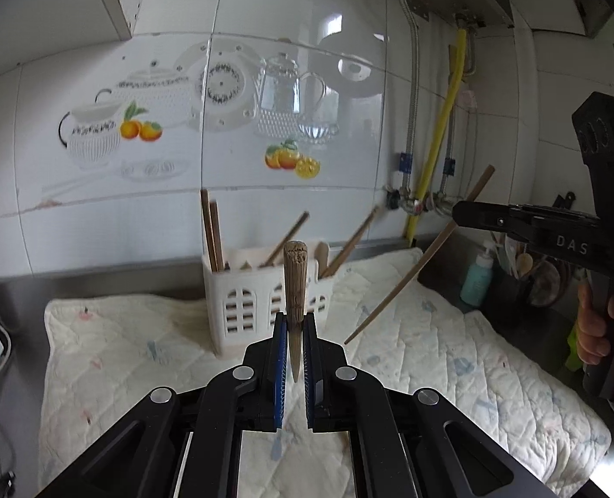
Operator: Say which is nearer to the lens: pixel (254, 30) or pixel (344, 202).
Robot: pixel (254, 30)
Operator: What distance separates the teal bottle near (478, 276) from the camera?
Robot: about 53.6cm
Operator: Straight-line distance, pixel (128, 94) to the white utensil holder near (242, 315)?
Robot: about 35.5cm
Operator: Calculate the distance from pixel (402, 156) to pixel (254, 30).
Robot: about 36.3cm
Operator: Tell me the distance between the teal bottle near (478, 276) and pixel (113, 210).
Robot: about 73.6cm
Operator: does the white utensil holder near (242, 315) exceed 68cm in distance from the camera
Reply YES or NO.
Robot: NO
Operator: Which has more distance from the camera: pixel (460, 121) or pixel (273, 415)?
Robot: pixel (460, 121)
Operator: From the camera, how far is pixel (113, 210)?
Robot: about 31.6cm
